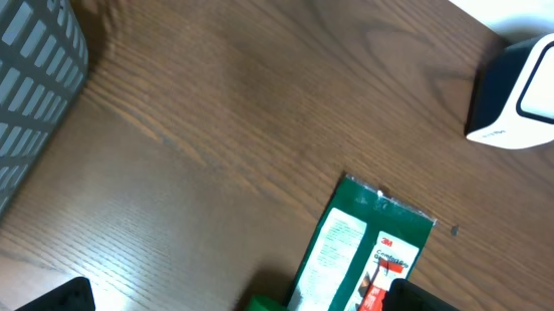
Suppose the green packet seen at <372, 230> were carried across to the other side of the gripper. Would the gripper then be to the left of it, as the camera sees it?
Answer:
no
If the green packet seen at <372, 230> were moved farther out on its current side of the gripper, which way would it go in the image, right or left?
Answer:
right
